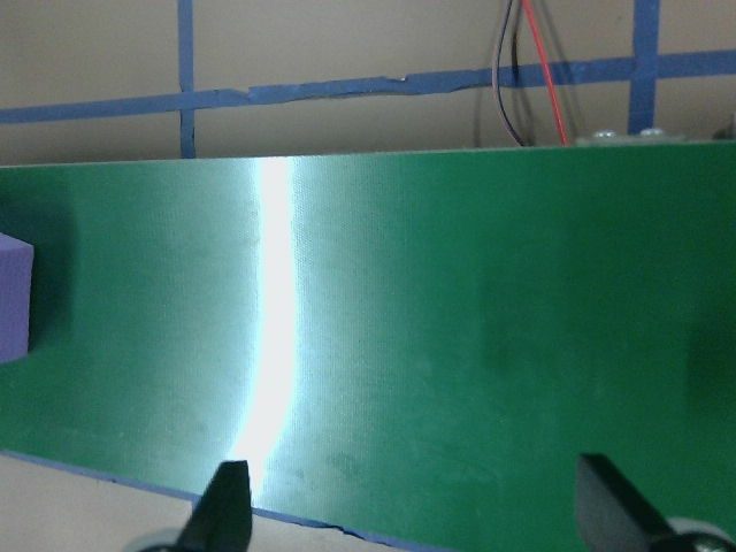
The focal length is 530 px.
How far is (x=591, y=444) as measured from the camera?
0.600 ft

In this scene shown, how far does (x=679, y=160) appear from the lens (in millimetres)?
165

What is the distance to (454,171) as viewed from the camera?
0.191 meters

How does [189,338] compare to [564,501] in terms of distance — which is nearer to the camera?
[564,501]

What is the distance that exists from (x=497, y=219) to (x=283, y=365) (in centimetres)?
10.6

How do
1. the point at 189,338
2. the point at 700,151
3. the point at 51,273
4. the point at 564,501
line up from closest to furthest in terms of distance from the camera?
the point at 700,151 < the point at 564,501 < the point at 189,338 < the point at 51,273

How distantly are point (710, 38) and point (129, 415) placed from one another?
30.5cm

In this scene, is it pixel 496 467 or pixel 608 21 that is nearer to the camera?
pixel 496 467

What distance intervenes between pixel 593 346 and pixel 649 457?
0.041 meters

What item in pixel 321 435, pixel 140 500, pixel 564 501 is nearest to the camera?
pixel 564 501

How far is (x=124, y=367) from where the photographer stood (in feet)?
0.830

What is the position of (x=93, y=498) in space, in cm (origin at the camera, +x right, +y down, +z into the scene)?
(-19.3, 15.5, 36.7)

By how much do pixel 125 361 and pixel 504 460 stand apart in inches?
6.98

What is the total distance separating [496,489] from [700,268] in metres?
0.103

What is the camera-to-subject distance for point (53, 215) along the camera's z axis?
0.857 ft

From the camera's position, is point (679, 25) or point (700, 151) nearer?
point (700, 151)

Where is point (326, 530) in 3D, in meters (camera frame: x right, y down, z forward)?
(-0.027, 0.147, 0.306)

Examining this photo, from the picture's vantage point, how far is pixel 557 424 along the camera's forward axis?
0.186 m

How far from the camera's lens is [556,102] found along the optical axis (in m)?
0.236

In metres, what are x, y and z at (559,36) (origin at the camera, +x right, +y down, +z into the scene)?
(0.083, -0.106, 0.235)

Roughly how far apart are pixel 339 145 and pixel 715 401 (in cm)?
19.8

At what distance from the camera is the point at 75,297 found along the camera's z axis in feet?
0.856

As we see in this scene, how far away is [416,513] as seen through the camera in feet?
0.674
